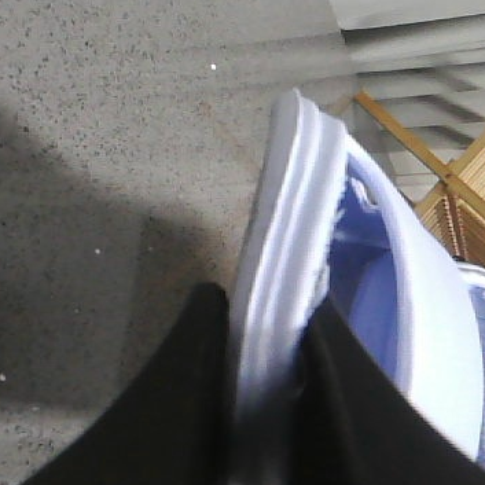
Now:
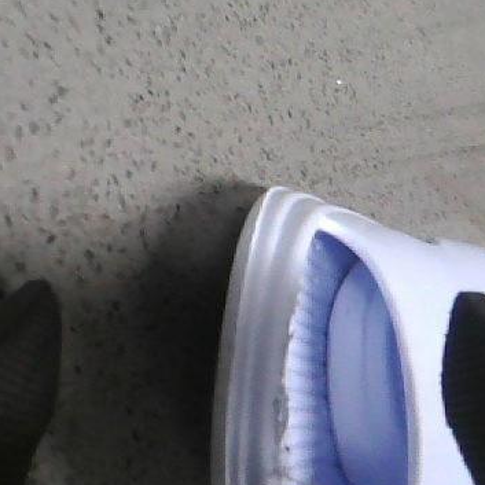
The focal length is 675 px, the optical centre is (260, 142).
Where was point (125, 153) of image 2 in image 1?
out of view
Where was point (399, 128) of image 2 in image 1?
out of view
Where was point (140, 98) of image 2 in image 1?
out of view
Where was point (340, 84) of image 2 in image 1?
out of view
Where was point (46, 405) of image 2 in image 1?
on the gripper
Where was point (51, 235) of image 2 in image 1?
out of view
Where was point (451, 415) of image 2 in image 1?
on the gripper
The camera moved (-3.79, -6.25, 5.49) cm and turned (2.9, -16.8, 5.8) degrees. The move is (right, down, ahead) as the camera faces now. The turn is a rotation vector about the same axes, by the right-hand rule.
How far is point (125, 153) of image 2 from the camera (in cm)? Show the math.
Same point in image 1: out of view, so can't triangulate
Depth ≈ 16.6 cm
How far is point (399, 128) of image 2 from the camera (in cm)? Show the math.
Same point in image 1: out of view, so can't triangulate
Depth ≈ 30.9 cm
